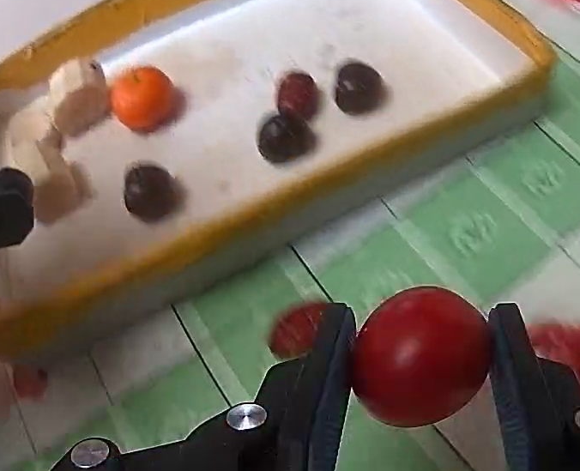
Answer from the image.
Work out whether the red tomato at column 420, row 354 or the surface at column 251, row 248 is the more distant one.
the surface at column 251, row 248
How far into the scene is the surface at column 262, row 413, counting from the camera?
82 millimeters
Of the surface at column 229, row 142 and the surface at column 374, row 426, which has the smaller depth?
the surface at column 374, row 426
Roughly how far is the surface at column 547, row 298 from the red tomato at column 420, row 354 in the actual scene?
134 millimeters
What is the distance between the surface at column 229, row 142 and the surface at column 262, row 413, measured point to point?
204 millimeters
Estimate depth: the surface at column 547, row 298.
204 millimeters
